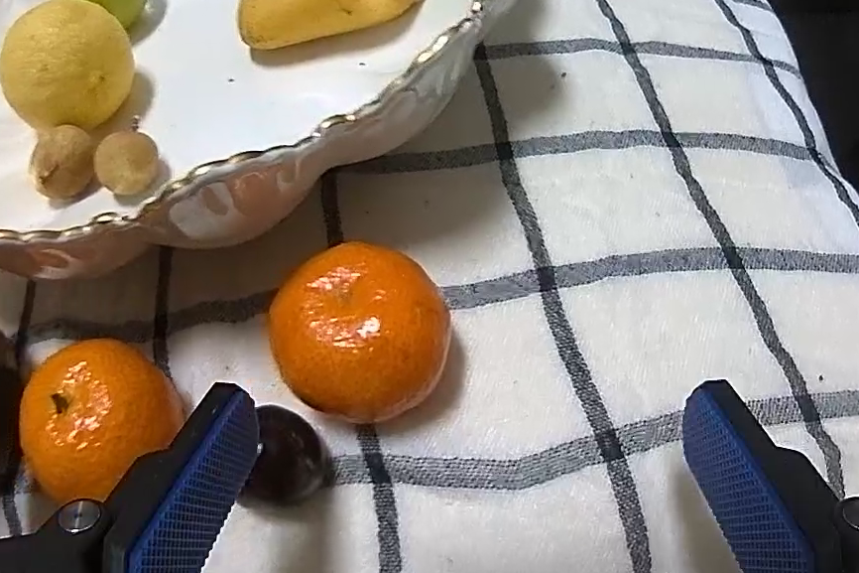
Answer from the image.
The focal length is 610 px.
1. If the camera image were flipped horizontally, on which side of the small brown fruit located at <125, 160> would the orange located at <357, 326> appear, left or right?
left
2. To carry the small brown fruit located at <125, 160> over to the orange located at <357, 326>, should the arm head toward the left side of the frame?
no
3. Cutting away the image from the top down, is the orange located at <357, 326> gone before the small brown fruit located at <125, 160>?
no
